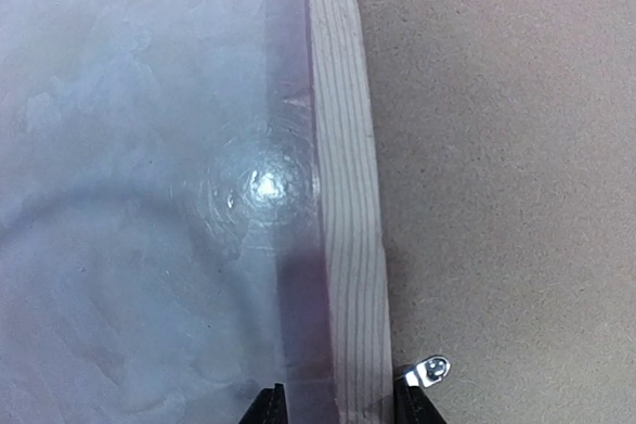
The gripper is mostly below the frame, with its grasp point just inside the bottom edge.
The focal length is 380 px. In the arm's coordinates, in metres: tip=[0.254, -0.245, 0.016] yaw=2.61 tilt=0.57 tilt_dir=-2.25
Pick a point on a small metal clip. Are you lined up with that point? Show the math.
Small metal clip: at (428, 371)
Spot straight below the gripper: (337, 397)
Gap right in the image ≈ 0.028 m
Gap up in the image ≈ 0.004 m
Image right, in the arm's axes = (cos(yaw), sin(yaw)) = (cos(2.61), sin(2.61)) = (-0.862, 0.507)
Image up, in the arm's axes = (-sin(yaw), cos(yaw)) = (-0.507, -0.862)
Move = gap right · image right + gap up · image up = 0.028 · (-0.862, 0.507) + 0.004 · (-0.507, -0.862) = (-0.026, 0.011) m
Target = tip + move = (0.254, -0.245) + (-0.026, 0.011) = (0.228, -0.234) m
Length of the move = √((-0.026)² + 0.011²) = 0.028 m
Lined up (within 0.02 m)? 0.028 ≥ 0.02, so no
